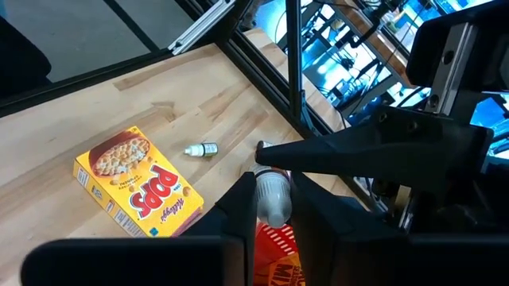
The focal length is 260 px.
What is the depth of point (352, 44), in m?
1.368
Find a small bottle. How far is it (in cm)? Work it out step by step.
Position in the image: (205, 149)
Edges: (184, 149), (218, 149)
Size in the image = 218 - 184 = 34 px
Actual size: about 4.7 cm
Depth = focal length * actual size / size in the image = 260 * 4.7 / 34 = 35.9 cm
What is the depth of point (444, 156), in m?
0.101
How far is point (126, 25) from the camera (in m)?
1.461
